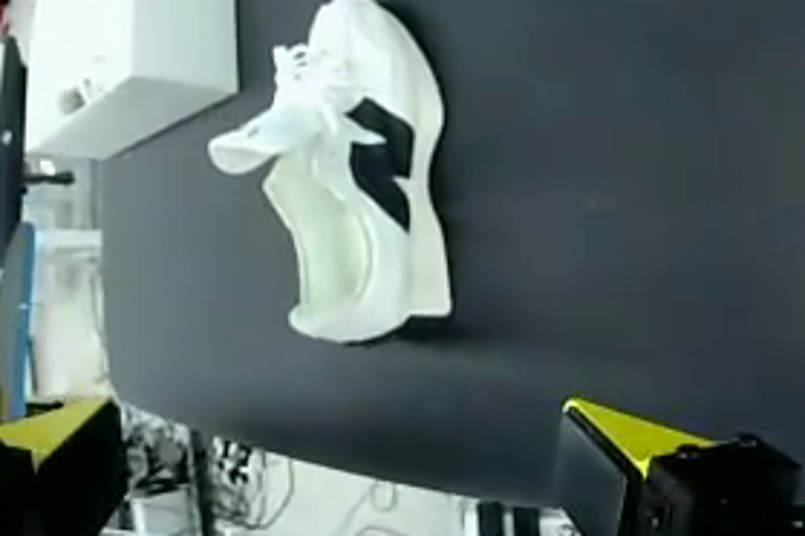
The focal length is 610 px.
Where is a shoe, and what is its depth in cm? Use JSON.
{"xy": [356, 194], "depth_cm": 43.3}
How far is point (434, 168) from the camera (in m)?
0.49
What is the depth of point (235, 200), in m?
0.68
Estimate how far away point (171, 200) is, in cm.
78.5
